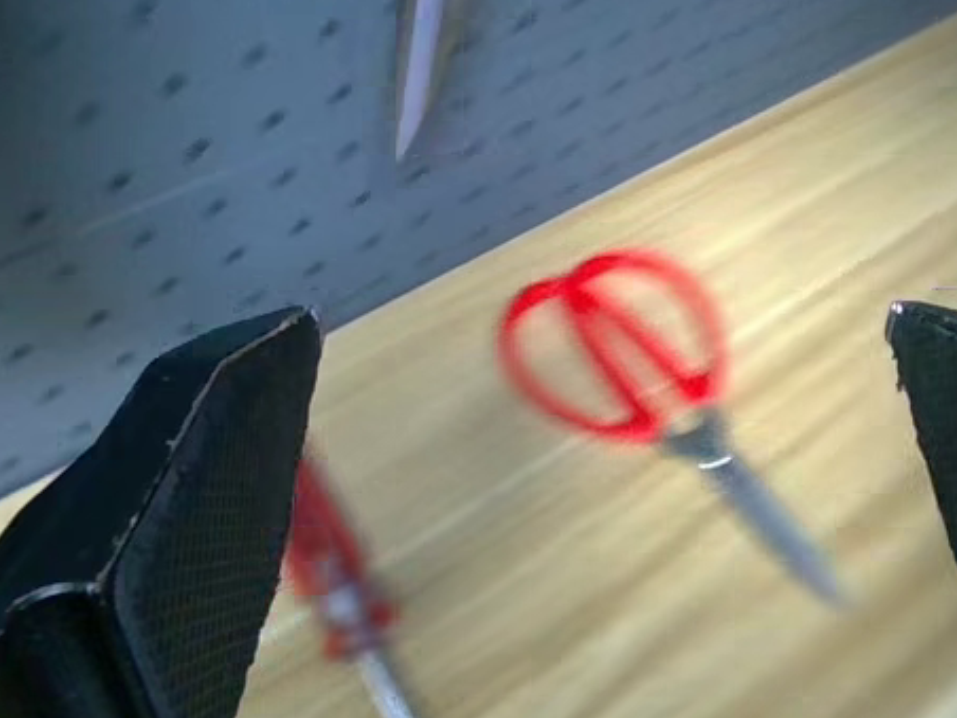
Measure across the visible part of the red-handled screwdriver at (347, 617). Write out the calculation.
Real size ≈ 2.0 cm
Edges: (324, 629), (385, 599)
Apparent size = √((385 - 324)² + (629 - 599)²) = 68 px
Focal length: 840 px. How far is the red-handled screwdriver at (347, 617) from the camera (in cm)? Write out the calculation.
Distance = focal length × real size / apparent size = 840 × 2.0 / 68 = 24.7 cm
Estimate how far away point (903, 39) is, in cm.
47.1
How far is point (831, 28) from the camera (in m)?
0.420
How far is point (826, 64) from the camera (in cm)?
43.5
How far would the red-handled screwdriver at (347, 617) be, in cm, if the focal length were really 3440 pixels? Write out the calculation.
Distance = focal length × real size / apparent size = 3440 × 2.0 / 68 = 101.2 cm
